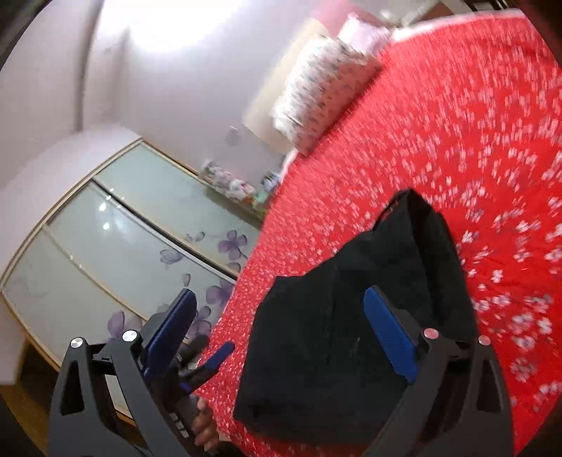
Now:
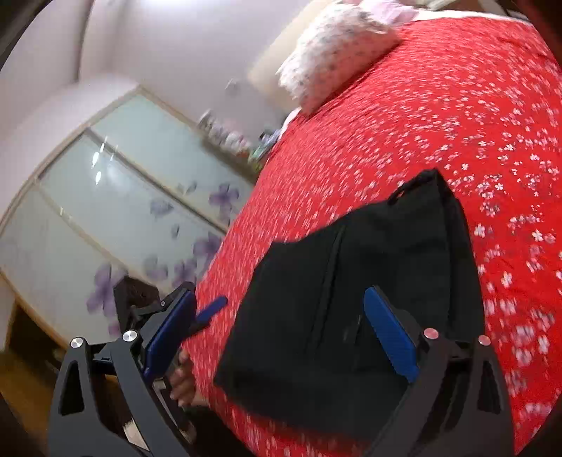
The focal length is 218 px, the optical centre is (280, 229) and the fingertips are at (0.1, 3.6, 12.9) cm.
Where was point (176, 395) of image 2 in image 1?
[200, 441]
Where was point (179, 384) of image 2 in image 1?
[201, 431]
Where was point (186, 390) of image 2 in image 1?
[209, 435]
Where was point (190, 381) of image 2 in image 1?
[211, 427]
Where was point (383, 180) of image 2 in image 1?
[377, 209]
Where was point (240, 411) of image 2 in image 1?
[260, 441]
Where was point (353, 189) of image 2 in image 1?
[351, 222]
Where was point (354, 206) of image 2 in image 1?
[353, 237]
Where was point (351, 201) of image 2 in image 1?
[351, 234]
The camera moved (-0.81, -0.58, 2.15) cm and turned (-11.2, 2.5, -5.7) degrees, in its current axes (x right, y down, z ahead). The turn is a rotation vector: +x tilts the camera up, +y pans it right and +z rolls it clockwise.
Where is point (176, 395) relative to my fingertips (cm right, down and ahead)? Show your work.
Match in image 1: (200, 441)
Lens distortion: too large to triangulate
Depth by eye: about 19.8 cm
Right of the camera: about -13.7 cm
Down from the camera: about 21.9 cm
Offset = (right, down, depth) - fingertips = (-13.7, 21.9, 19.8) - (0.1, 3.6, 12.9) = (-13.8, 18.3, 6.9) cm
Between the fingers? no
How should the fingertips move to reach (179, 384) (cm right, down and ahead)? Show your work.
Match in image 1: (201, 431)
Lens distortion: too large to triangulate
Depth by eye: about 21.5 cm
Right of the camera: about -13.6 cm
Down from the camera: about 20.9 cm
Offset = (right, down, depth) - fingertips = (-13.6, 20.9, 21.5) - (0.1, 3.6, 12.9) = (-13.7, 17.3, 8.6) cm
Between the fingers? no
